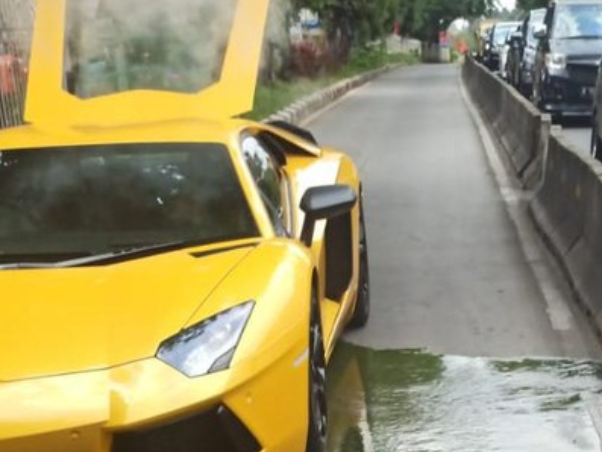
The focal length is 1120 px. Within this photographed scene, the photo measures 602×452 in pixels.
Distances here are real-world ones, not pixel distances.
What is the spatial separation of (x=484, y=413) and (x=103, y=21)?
4.19 metres

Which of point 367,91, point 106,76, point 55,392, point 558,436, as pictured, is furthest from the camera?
point 367,91

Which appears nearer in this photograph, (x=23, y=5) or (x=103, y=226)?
(x=103, y=226)

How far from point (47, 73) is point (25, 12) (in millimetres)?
6326

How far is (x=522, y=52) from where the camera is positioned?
78.4ft

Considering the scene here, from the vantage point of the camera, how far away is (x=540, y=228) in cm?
906

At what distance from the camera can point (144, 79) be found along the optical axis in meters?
9.88

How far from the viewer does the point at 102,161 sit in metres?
4.83

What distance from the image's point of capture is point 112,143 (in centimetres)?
486

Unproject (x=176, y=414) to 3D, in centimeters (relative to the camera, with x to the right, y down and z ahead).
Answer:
(-39, 59, 350)

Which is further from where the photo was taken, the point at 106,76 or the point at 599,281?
the point at 106,76

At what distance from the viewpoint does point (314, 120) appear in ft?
71.6

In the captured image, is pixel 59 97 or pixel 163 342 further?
pixel 59 97

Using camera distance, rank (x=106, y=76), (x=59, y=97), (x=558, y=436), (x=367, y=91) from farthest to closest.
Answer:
(x=367, y=91)
(x=106, y=76)
(x=59, y=97)
(x=558, y=436)

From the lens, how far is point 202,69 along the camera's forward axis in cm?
1062

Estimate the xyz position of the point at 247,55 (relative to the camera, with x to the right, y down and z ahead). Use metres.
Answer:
(-0.26, -0.83, 5.48)

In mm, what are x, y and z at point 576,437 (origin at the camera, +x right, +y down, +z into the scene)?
(1126, 865, 4482)

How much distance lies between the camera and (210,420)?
3568 mm

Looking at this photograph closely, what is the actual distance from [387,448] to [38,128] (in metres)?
2.22

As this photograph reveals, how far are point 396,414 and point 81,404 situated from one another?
1.84 meters

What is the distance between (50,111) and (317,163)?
4.64 feet

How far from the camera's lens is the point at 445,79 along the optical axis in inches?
1501

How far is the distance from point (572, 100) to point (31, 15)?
28.5 ft
